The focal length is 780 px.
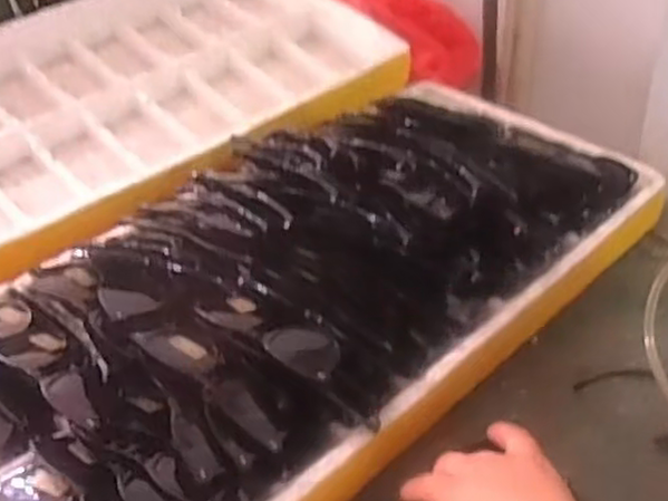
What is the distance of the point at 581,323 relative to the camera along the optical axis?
73.6 centimetres

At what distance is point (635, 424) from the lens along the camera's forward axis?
61.8 cm

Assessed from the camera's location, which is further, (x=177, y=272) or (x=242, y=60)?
(x=242, y=60)

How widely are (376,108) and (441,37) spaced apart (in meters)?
0.309

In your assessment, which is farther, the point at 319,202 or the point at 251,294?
the point at 319,202

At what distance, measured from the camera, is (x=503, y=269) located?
2.297ft

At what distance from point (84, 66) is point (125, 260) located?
0.480m

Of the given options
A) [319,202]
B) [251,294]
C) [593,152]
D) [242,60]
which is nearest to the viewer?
[251,294]

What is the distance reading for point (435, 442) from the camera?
62.1 centimetres

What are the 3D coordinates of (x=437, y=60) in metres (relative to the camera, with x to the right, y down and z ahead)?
(0.146, -0.258, 1.085)

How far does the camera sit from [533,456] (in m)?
0.496

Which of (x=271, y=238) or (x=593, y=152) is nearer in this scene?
(x=271, y=238)

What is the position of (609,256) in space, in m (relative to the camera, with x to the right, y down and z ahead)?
(0.278, 0.006, 0.761)

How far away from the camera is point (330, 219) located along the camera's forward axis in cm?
69.1

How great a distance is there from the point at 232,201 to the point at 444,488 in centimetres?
33.4

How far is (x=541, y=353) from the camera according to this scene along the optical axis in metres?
0.719

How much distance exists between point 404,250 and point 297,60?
46.7 cm

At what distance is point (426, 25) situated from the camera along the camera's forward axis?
115.6cm

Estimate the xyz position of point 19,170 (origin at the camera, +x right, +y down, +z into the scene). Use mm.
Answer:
(-332, -82, 878)

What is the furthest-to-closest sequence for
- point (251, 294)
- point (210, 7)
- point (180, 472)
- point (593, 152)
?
point (210, 7) > point (593, 152) > point (251, 294) > point (180, 472)

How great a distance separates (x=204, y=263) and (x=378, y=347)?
16.0 cm

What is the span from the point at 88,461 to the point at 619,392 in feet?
1.431

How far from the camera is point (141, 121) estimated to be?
0.956 metres
